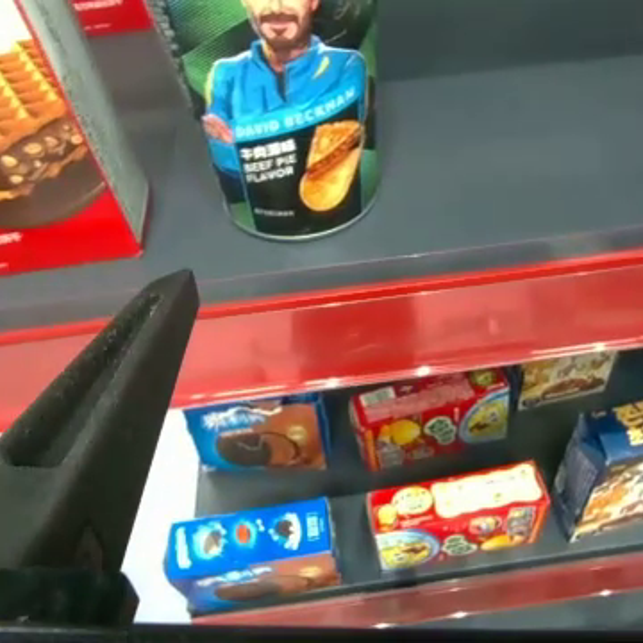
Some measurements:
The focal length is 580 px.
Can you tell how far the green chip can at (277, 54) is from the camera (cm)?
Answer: The camera is 18.4 centimeters from the green chip can at (277, 54).
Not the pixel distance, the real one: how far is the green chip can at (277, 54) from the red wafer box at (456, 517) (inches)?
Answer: About 15.9 inches.
